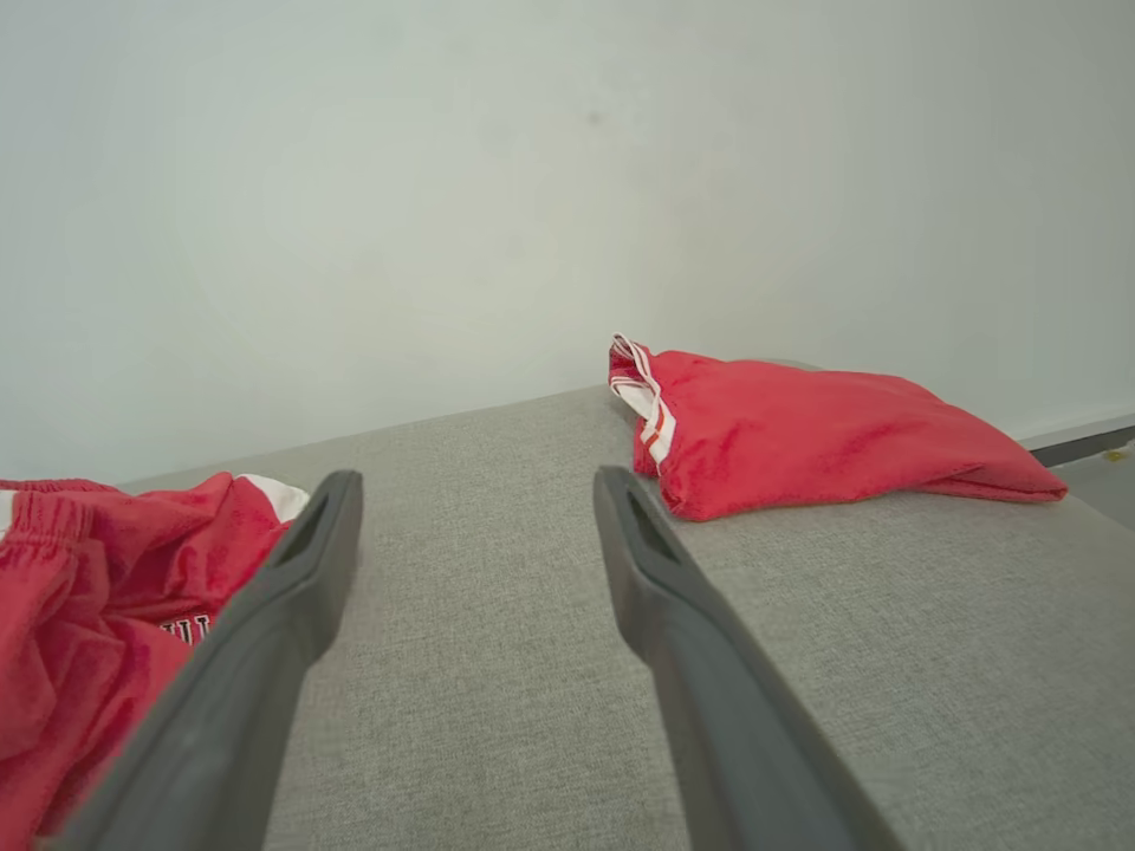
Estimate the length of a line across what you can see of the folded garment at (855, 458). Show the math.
Actual size: about 21.4 cm
Endpoints: (636, 425), (1066, 490)
Size in the image = sqrt((1066 - 636)^2 + (490 - 425)^2) = 435 px
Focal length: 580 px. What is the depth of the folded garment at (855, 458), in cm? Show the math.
Distance from the camera = focal length * actual size / size in the image = 580 * 21.4 / 435 = 28.5 cm
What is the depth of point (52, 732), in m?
0.175
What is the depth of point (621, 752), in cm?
19.8
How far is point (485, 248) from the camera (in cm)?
58.3
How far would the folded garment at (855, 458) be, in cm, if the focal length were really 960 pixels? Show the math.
Distance from the camera = focal length * actual size / size in the image = 960 * 21.4 / 435 = 47.2 cm
